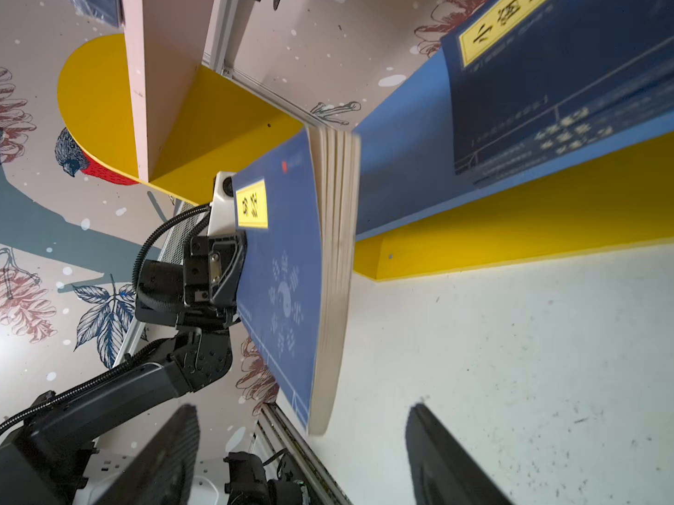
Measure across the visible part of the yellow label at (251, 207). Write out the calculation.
Actual size ≈ 3.0 cm
Edges: (250, 185), (253, 227)
Size in pixels = √((253 − 250)² + (227 − 185)²) = 42 px
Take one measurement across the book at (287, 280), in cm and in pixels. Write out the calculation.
Actual size ≈ 13.0 cm
Edges: (280, 387), (299, 133)
Size in pixels = √((299 − 280)² + (387 − 133)²) = 255 px
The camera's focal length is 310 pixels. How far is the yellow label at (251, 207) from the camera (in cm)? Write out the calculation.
Depth = focal length × actual size ÷ size in pixels = 310 × 3.0 ÷ 42 = 22.1 cm
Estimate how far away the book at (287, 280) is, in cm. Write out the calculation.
Depth = focal length × actual size ÷ size in pixels = 310 × 13.0 ÷ 255 = 15.8 cm
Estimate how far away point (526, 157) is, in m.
0.199
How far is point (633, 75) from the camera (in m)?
0.145
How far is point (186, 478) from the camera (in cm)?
8.5
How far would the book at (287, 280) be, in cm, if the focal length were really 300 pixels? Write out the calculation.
Depth = focal length × actual size ÷ size in pixels = 300 × 13.0 ÷ 255 = 15.3 cm
